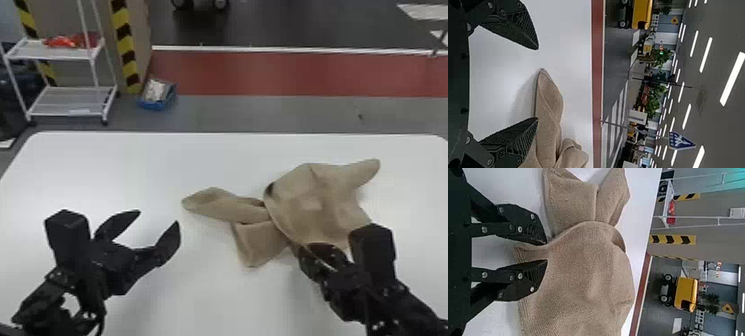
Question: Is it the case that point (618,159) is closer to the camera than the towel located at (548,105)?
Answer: No.

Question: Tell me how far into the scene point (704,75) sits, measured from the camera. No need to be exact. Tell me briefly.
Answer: Maybe 17 ft.

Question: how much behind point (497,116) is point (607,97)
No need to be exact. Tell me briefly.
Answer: By about 12 ft.

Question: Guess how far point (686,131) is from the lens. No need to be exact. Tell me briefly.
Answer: About 21 ft.

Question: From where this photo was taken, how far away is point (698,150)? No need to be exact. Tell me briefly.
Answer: Around 15 ft.

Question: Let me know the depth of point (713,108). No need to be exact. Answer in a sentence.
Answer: Its depth is about 13 ft.

